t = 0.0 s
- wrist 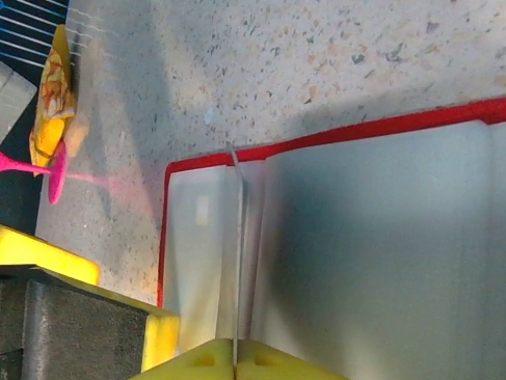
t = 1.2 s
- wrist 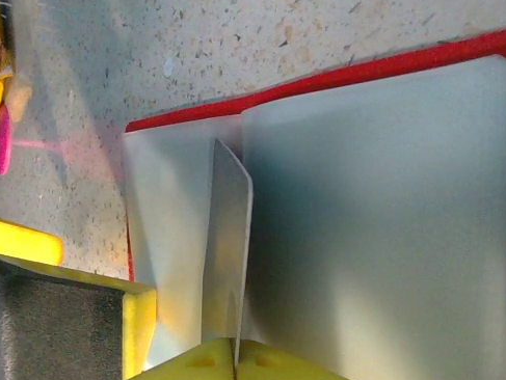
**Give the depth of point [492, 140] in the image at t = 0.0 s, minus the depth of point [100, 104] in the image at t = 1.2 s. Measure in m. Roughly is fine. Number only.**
-0.13

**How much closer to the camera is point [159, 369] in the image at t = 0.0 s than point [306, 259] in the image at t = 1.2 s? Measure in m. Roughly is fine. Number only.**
0.03

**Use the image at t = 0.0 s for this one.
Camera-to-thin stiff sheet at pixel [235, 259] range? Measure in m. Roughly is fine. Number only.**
0.14

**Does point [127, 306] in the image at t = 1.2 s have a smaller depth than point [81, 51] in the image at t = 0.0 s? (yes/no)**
Yes.

